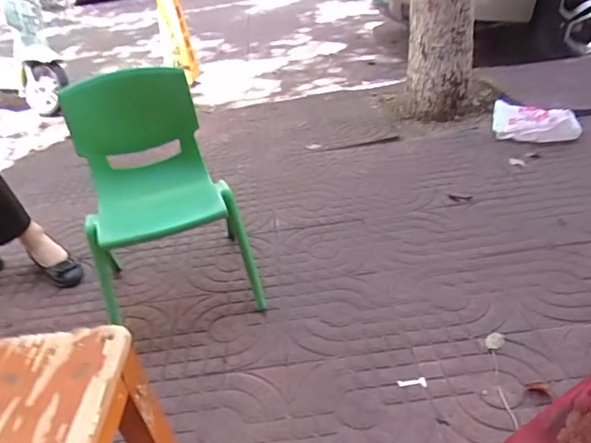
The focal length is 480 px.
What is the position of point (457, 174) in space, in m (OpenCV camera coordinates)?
(0.488, -0.141, 1.431)

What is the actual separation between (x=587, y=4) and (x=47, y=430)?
2831 millimetres

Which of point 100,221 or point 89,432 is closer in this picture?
point 89,432

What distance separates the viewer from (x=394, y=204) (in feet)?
4.423

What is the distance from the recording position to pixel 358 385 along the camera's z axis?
853mm

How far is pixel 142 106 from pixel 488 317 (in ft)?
2.761

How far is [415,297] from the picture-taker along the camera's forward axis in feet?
3.369

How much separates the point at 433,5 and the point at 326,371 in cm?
138.3

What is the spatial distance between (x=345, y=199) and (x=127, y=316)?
0.686 metres

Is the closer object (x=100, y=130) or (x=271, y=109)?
(x=100, y=130)

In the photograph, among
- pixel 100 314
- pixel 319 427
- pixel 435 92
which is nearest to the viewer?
pixel 319 427

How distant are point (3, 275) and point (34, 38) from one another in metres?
1.604

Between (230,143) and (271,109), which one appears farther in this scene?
(271,109)

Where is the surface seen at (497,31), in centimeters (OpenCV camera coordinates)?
(101.2, -95.3, 238.1)

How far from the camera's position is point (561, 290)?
3.257ft

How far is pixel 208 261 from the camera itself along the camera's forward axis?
122.5 centimetres

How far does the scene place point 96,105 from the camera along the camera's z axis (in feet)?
3.223

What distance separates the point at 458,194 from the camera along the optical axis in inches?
52.84

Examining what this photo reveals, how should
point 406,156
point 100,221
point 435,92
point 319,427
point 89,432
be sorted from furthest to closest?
point 435,92, point 406,156, point 100,221, point 319,427, point 89,432

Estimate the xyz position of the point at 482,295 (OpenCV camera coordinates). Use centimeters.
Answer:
(39.6, 15.7, 100.8)

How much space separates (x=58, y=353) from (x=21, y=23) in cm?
246.7

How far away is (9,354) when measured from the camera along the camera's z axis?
478mm

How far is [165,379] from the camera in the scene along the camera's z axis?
91.2cm
